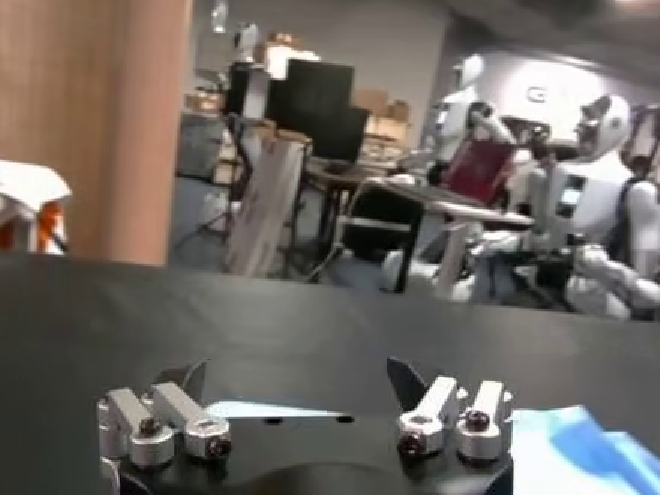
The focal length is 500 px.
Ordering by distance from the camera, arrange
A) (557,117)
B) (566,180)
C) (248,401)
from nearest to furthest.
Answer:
(248,401) → (566,180) → (557,117)

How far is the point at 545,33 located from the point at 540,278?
5.033 m

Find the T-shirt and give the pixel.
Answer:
[594,465]

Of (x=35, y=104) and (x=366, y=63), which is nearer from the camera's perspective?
(x=35, y=104)

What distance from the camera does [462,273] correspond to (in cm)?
215.4

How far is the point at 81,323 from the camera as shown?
0.402m

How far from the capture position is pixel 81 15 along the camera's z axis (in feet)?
5.011

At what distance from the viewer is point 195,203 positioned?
4668 millimetres

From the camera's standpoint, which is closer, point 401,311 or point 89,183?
point 401,311

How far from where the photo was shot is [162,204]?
145.2 centimetres

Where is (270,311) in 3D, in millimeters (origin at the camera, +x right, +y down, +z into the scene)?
(-64, 67, 517)

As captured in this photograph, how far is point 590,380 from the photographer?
0.525 metres

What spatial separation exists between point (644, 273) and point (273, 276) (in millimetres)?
1625

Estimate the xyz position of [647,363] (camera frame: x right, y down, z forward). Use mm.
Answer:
(368, 136, 611)

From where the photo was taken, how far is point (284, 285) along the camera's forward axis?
0.594 meters

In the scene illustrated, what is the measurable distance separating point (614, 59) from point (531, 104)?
964 millimetres

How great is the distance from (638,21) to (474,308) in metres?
6.701

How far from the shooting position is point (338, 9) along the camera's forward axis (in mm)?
6282
